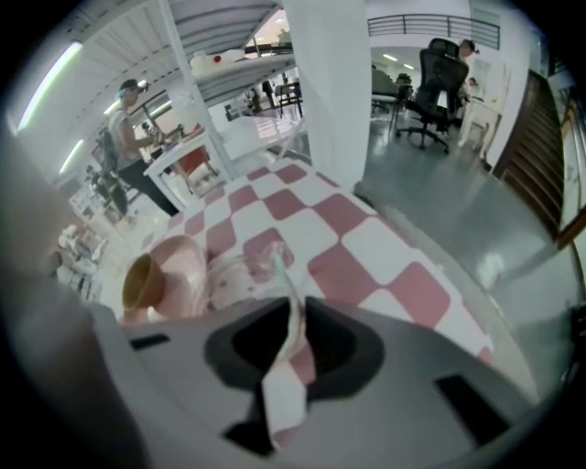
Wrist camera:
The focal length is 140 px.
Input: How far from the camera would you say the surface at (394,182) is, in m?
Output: 0.880 m.
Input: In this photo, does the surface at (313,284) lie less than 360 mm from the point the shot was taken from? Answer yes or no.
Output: Yes.
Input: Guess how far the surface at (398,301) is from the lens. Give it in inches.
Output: 5.2 in.
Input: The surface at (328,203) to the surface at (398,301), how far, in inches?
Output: 7.4 in.
